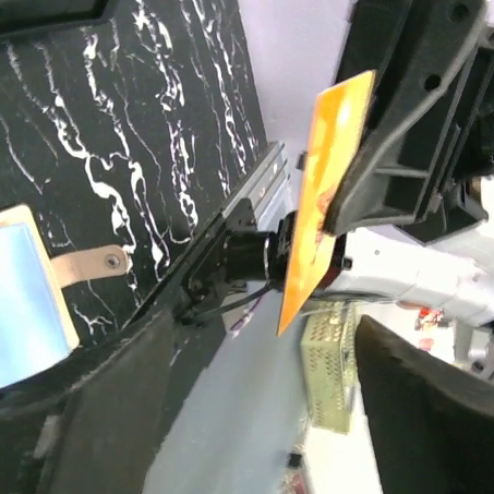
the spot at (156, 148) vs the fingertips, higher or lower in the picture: higher
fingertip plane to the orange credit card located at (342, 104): 4 centimeters
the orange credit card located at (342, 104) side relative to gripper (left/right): right
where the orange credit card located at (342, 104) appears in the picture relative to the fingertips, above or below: above
